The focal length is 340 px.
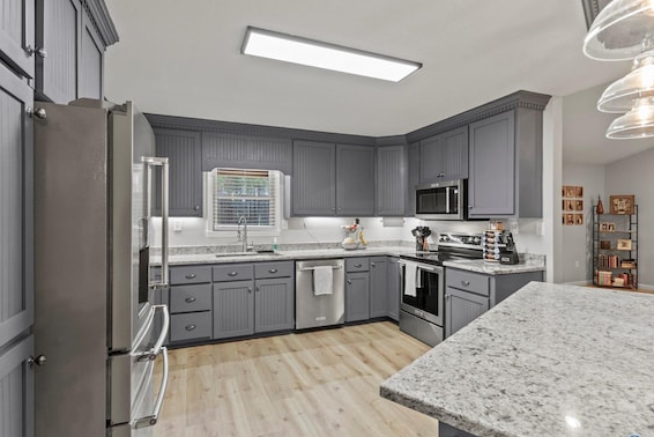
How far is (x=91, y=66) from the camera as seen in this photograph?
67.8 inches

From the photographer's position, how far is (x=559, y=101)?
3.15 metres

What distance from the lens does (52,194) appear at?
3.70 feet

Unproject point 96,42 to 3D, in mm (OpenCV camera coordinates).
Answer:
(-1223, -935, 1783)

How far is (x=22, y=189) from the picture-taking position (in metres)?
1.04

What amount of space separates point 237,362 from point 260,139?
2548mm

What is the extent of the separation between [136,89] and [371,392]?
321cm

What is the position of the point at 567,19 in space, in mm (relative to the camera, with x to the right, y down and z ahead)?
(1320, -1093, 1851)

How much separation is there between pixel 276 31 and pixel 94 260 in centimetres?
158

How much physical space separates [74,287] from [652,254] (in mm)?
8969

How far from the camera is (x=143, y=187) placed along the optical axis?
4.83ft

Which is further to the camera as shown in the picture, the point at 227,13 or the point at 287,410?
the point at 287,410

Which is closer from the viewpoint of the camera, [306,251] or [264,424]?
[264,424]

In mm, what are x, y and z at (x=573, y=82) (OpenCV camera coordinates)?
(2033, -1120, 2791)

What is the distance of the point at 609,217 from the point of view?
714cm

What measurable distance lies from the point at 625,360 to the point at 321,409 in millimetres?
1957

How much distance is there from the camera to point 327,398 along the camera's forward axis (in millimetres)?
2576

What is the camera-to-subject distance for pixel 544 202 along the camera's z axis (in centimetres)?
320

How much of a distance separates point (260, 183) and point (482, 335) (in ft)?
11.5

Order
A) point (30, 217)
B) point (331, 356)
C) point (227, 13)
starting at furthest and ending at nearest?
point (331, 356), point (227, 13), point (30, 217)

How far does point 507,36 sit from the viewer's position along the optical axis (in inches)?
80.4

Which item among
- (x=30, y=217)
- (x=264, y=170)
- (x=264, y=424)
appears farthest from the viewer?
(x=264, y=170)
